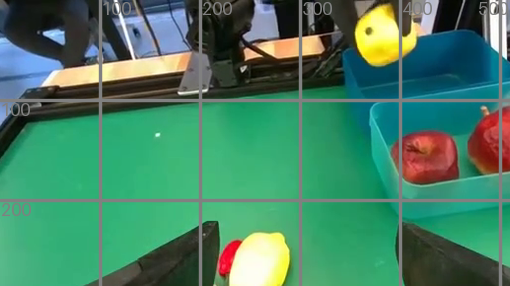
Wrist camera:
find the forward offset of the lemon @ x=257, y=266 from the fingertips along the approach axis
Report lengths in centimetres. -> 14.0
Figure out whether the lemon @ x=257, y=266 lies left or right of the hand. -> left
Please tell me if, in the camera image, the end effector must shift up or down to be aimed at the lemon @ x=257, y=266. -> down
